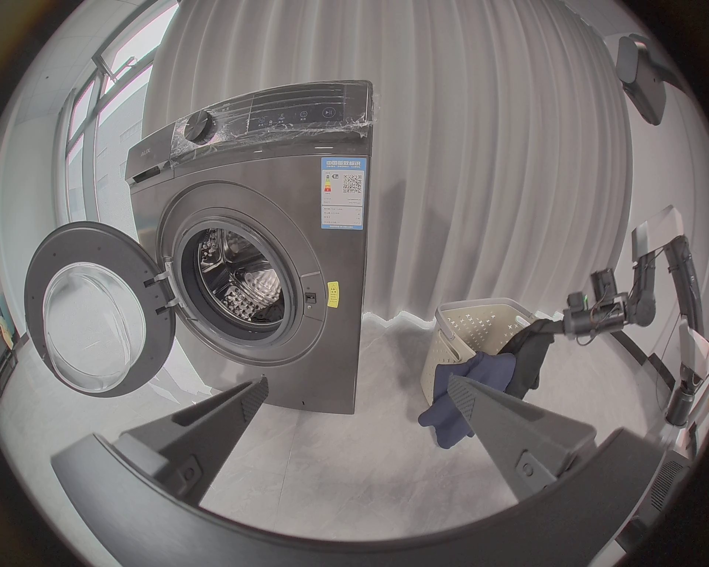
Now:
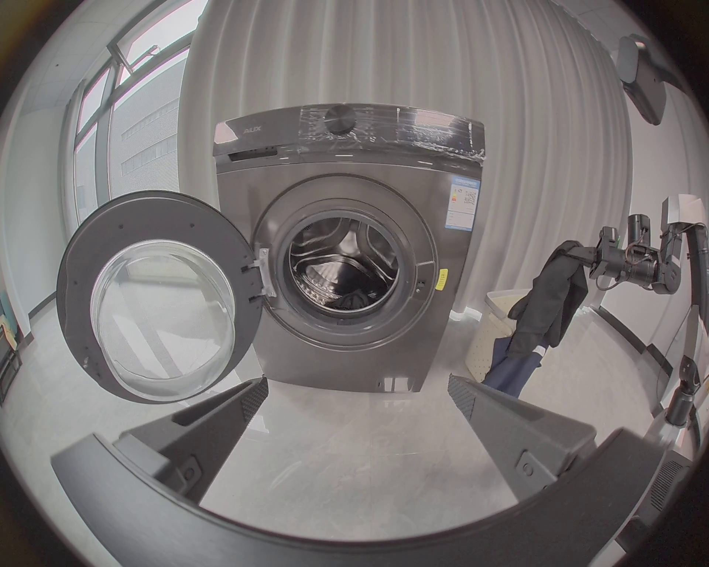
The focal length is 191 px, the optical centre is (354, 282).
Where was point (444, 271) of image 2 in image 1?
[334, 285]
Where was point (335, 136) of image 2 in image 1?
[194, 144]
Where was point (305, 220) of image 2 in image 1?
[188, 233]
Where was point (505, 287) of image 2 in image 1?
[479, 294]
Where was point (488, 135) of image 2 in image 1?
[452, 120]
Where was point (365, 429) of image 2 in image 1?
[286, 447]
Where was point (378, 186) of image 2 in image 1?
[239, 188]
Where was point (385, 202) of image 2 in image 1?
[250, 205]
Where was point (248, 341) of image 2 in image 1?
[165, 350]
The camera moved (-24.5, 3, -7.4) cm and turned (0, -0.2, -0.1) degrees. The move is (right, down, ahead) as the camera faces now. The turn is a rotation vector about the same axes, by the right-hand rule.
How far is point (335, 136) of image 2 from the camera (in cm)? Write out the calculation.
Same point in image 1: (194, 144)
Lens distortion: too large to triangulate
Depth ≈ 30.3 cm
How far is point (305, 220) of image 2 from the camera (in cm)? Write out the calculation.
Same point in image 1: (188, 233)
Lens distortion: too large to triangulate
Depth ≈ 39.0 cm
